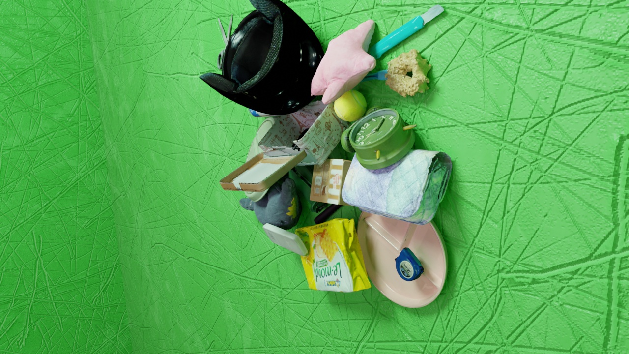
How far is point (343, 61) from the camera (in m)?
0.844
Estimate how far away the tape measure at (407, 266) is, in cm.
86.2
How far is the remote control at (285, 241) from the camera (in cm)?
110.3
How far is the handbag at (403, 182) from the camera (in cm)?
84.2
